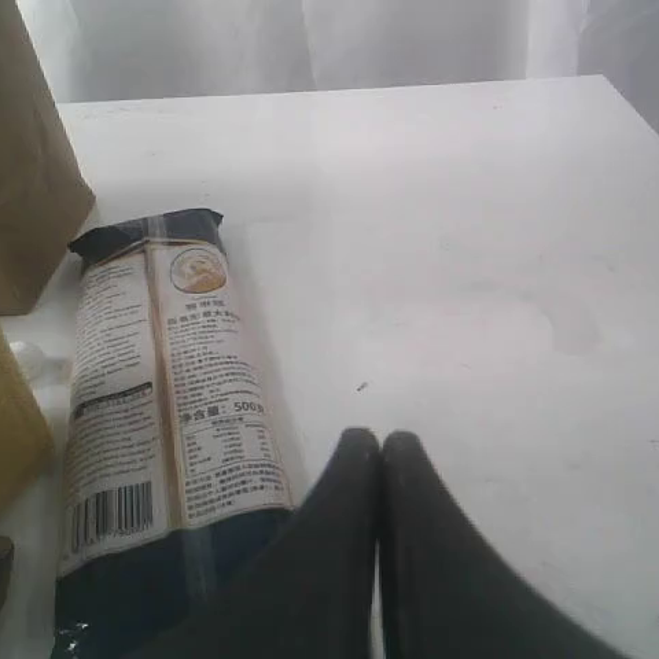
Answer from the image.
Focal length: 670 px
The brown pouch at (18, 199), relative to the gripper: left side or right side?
left
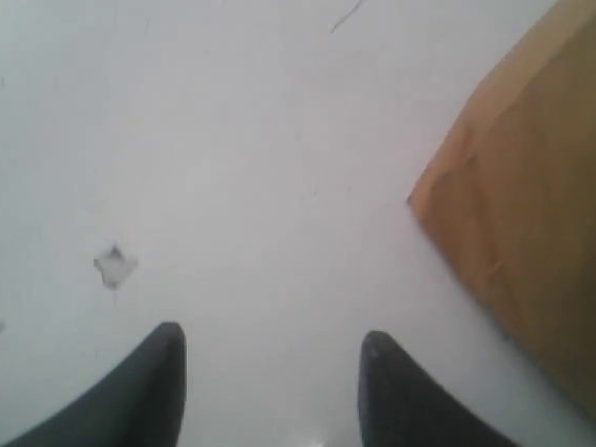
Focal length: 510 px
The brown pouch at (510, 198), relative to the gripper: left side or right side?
right
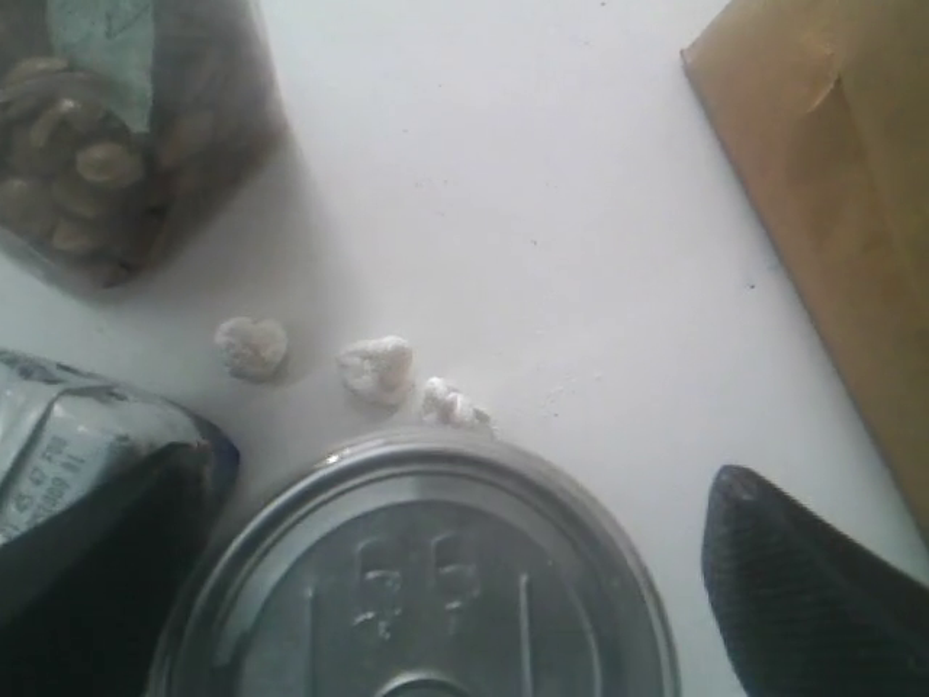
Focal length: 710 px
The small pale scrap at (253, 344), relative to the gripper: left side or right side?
left
